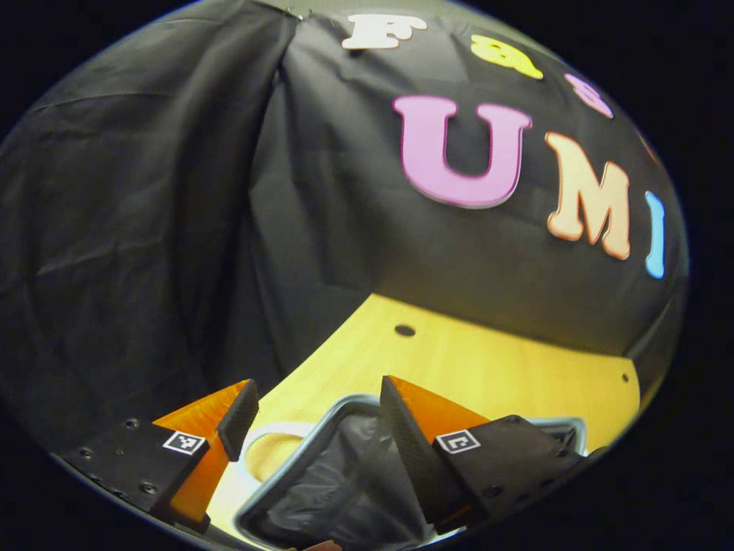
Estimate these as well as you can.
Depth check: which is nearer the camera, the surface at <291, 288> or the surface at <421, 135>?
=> The surface at <421, 135>
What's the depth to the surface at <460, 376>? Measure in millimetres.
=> 418 mm
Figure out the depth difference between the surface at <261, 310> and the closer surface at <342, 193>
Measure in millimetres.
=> 184 mm
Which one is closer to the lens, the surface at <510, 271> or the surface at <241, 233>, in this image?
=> The surface at <510, 271>
